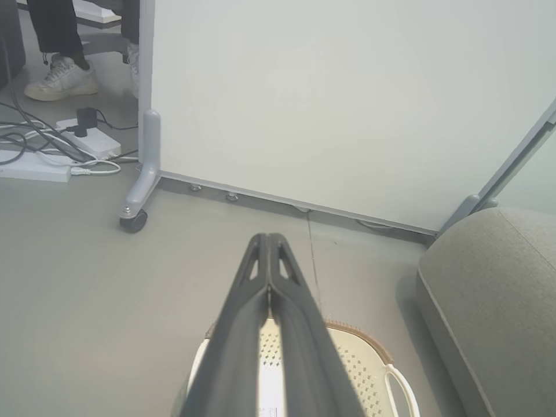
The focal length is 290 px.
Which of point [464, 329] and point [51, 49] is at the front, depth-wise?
point [464, 329]
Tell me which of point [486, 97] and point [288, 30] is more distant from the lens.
point [486, 97]
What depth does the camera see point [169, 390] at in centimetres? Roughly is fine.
about 44 centimetres
